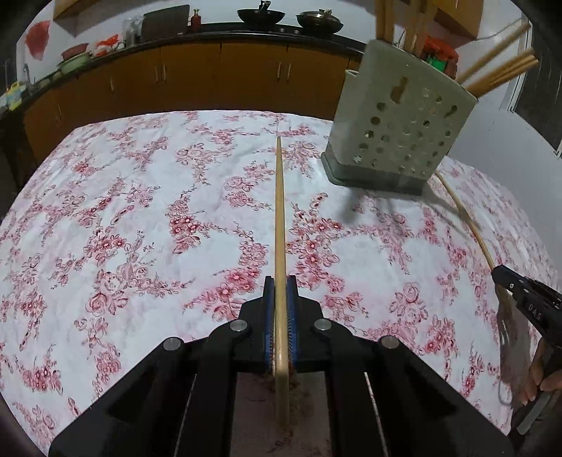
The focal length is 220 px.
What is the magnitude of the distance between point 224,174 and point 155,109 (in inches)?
55.89

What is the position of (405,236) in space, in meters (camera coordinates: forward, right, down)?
(0.178, 0.116, 0.007)

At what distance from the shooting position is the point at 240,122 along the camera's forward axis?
27.0 cm

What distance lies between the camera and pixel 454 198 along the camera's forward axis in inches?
9.60

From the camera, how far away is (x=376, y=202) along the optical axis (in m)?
0.202

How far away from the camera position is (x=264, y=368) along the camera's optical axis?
0.193ft

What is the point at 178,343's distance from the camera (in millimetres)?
60

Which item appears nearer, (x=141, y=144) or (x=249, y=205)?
(x=249, y=205)

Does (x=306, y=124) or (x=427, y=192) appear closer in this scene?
(x=427, y=192)

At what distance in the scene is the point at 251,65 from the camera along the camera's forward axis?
990 mm

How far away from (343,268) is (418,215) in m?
0.127

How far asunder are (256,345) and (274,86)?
138.0cm

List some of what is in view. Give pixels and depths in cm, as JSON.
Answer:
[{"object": "perforated utensil holder", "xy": [397, 130], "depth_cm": 16.1}, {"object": "floral tablecloth", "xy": [123, 218], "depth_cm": 14.6}]

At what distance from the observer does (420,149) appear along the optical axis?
177 millimetres

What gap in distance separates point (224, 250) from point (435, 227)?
0.707 ft

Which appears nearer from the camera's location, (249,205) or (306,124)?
(249,205)

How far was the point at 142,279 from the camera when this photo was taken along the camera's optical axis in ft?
0.391

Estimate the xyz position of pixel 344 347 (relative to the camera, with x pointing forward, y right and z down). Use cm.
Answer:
(6.1, 2.1, 3.9)
